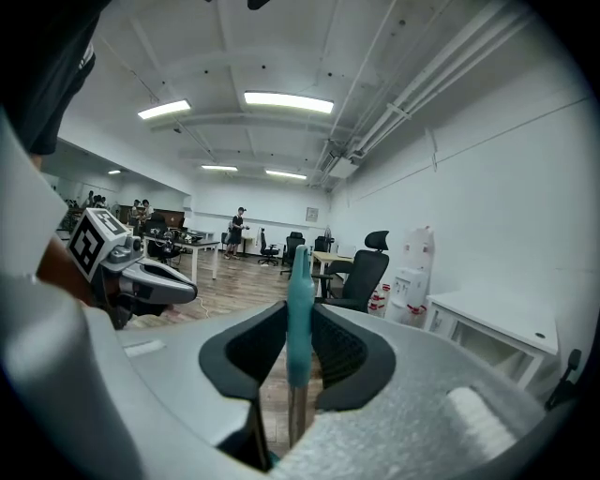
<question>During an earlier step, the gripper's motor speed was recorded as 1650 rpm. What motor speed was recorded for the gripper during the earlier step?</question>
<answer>The recorded motor speed was 1650 rpm.</answer>
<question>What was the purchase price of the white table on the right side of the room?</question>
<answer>The purchase price of the white table cannot be determined from the photograph.</answer>
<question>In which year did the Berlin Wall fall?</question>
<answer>The Berlin Wall fell in 1989.</answer>
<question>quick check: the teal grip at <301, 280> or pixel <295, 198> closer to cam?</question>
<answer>The teal grip at <301, 280></answer>
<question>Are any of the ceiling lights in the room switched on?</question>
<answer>Yes, several ceiling lights are switched on.</answer>
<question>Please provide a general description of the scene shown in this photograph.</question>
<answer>The photograph shows a spacious indoor workspace with white walls, a wood-patterned floor and bright ceiling lights. Desks and office chairs are arranged around the room, and several people are visible in it. In the foreground, the dark jaws of a gripper hold a tool with a teal handle.</answer>
